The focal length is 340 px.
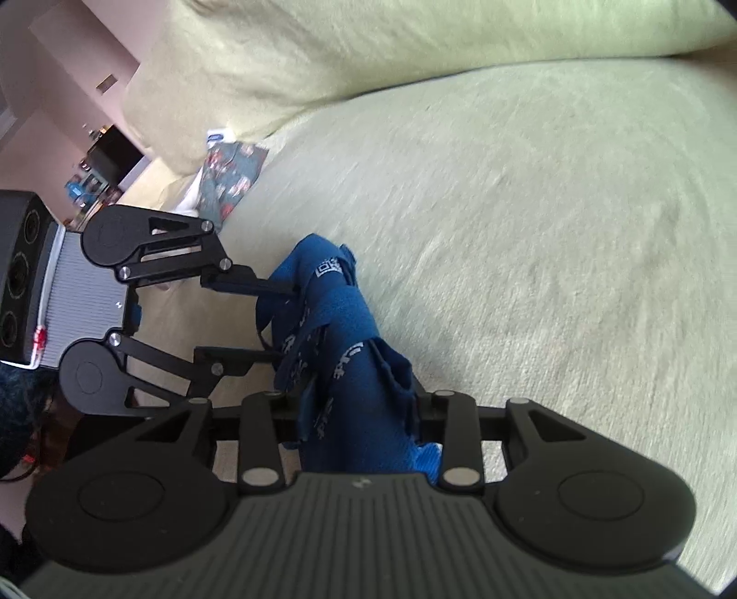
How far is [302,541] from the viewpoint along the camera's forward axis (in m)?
0.041

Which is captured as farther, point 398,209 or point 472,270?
point 398,209

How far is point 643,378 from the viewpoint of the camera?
10.8 cm

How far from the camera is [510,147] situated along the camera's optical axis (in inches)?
9.50

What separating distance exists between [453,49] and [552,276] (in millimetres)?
363

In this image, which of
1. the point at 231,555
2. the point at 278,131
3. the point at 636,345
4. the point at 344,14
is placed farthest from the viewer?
the point at 278,131

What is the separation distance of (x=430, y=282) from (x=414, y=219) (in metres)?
0.066

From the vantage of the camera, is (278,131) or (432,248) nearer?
(432,248)

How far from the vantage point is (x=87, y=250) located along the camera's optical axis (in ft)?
0.459

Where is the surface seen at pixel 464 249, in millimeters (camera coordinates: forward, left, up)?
(205, -64, 29)

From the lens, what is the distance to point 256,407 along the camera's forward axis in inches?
3.32

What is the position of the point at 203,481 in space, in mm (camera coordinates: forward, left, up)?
(51, 29, -34)

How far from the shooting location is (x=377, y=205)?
284mm

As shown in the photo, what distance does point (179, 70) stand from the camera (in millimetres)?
603

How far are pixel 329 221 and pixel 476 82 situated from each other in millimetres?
266

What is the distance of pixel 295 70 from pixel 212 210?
1.027 feet

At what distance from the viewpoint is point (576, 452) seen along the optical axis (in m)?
0.055
